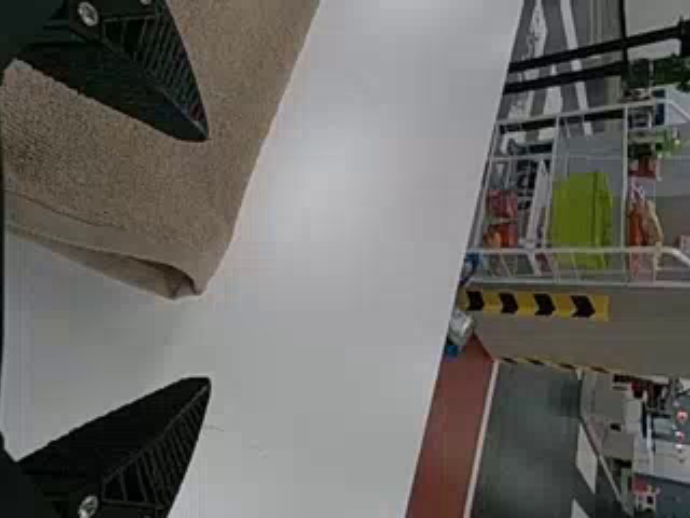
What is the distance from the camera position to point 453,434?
2.751 metres

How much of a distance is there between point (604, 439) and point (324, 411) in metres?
7.951

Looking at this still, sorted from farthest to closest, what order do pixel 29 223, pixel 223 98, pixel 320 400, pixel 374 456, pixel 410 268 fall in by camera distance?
pixel 410 268 > pixel 374 456 > pixel 320 400 > pixel 223 98 > pixel 29 223

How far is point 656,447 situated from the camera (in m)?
9.066

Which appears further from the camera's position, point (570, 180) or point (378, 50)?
point (570, 180)

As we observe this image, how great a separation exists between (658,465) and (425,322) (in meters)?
11.270

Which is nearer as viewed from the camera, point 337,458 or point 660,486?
point 337,458

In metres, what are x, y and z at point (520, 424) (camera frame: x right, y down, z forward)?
(1.459, 1.369, 3.742)

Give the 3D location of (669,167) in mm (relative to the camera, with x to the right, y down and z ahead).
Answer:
(1650, -468, 2202)

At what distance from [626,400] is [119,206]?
24.241 ft

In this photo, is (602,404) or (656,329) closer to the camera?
(656,329)

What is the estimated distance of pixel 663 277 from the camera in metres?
1.999

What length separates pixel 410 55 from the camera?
1.797ft

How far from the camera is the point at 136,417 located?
0.530 ft

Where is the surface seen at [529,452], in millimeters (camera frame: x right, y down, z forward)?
(1607, 1683, 3919)

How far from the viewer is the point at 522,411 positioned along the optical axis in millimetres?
3794

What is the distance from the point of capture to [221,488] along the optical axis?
32.9cm

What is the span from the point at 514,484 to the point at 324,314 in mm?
3862

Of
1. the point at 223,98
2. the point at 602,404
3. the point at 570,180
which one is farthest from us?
the point at 602,404

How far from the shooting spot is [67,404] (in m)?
0.255

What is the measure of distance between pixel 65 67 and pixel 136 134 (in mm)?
125

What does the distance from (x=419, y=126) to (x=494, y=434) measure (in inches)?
127.35

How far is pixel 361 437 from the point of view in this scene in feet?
1.516
